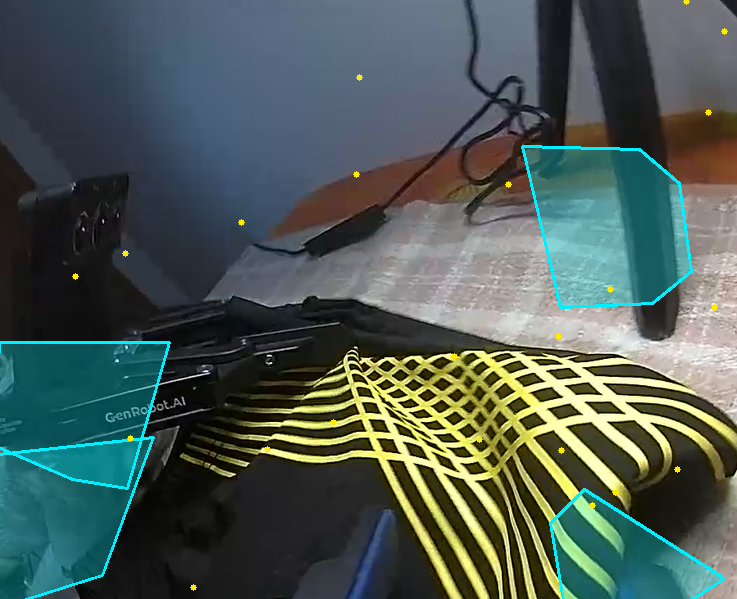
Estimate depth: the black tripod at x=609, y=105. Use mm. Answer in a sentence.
Seen from the camera, the black tripod at x=609, y=105 lies at a depth of 138 millimetres.
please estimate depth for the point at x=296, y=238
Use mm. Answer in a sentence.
From the lens, the point at x=296, y=238 is about 491 millimetres away.
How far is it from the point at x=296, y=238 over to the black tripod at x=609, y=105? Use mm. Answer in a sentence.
A straight line from the point at x=296, y=238 to the black tripod at x=609, y=105 would be 381 millimetres long.
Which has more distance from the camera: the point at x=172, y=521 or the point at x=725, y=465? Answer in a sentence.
When the point at x=725, y=465 and the point at x=172, y=521 are compared by camera distance, the farther is the point at x=172, y=521.
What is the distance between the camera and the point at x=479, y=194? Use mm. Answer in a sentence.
Along the camera's viewing axis, the point at x=479, y=194 is 315 millimetres out.
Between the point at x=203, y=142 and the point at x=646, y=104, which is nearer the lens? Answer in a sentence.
Of the point at x=203, y=142 and the point at x=646, y=104, the one nearer the lens is the point at x=646, y=104.
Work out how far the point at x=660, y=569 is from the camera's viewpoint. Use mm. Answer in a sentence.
Seen from the camera, the point at x=660, y=569 lies at a depth of 77 millimetres.
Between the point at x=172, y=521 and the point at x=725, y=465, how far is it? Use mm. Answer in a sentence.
The actual distance between the point at x=725, y=465 and the point at x=172, y=521 is close to 224 millimetres.
